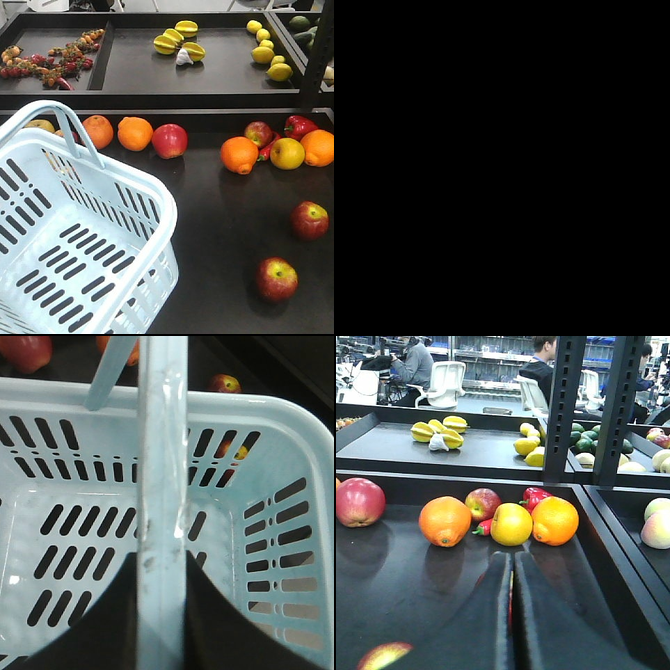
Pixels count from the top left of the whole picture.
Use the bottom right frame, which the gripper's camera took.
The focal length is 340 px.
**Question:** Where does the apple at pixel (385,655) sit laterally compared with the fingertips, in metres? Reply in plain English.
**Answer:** Lining my fingers up with the apple at pixel (385,655) takes a sideways move of 0.118 metres to the left.

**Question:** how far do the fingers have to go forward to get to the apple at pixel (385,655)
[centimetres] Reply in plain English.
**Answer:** In the gripper's forward direction, the gap from the tips to the apple at pixel (385,655) measures 14.9 centimetres.

